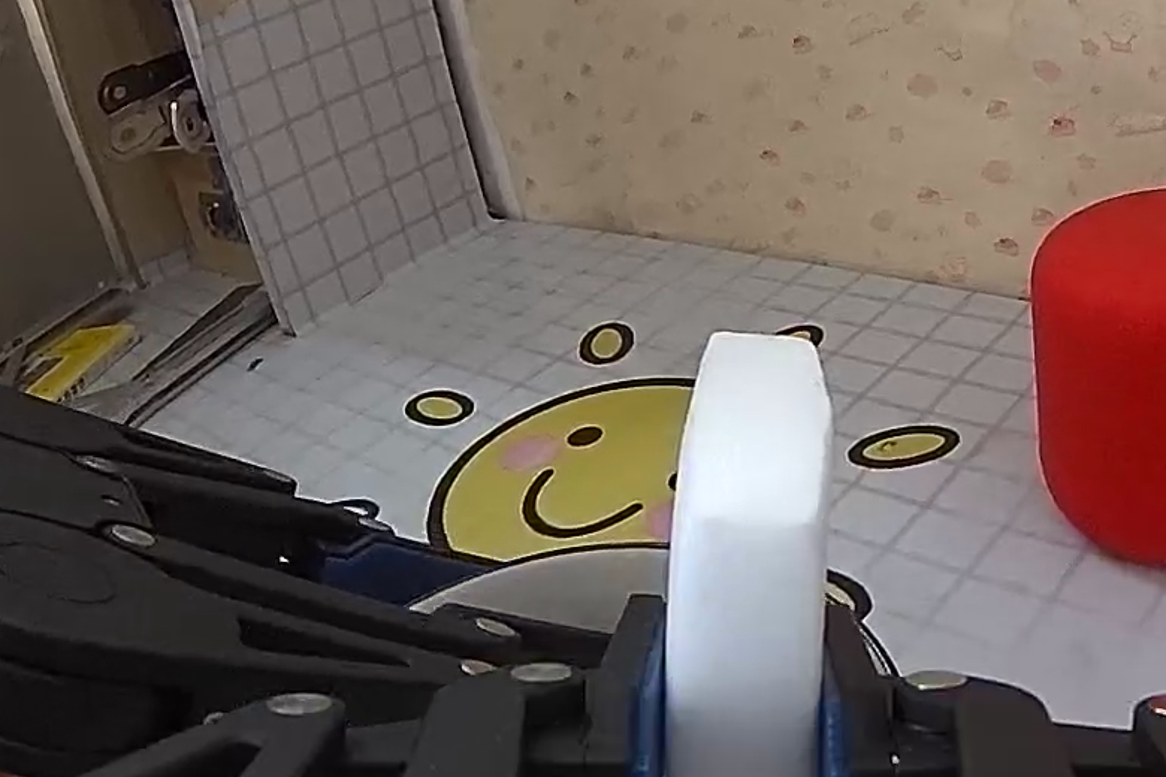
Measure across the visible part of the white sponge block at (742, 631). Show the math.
Actual span ≈ 1.5 cm
Endpoints: (665, 629), (821, 635)
Span in the image = √((821 - 665)² + (635 - 629)²) = 156 px
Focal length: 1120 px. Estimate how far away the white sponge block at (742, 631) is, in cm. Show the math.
Distance from the camera = focal length · actual span / span in the image = 1120 · 1.5 / 156 = 10.8 cm
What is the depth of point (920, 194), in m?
0.432
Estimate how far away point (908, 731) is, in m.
0.094
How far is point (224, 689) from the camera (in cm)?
12.1
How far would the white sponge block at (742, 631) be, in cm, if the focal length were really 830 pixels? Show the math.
Distance from the camera = focal length · actual span / span in the image = 830 · 1.5 / 156 = 8.0 cm
